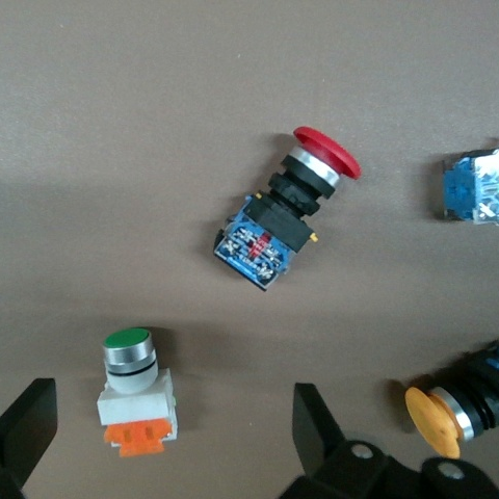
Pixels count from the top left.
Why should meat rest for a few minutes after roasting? Resting helps the meat hold on to its juices when it is cut.
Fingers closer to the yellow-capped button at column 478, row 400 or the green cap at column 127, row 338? the green cap
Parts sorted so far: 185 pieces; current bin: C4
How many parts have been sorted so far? So far, 185 pieces have been sorted.
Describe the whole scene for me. Several push-button switches with differently coloured caps lie spread out on a plain greyish-beige surface. Some of the items are cut off by the right edge, and dark gripper parts reach in from the bottom.
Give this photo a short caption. Push buttons on a plain surface
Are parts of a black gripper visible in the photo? Yes, along the bottom edge
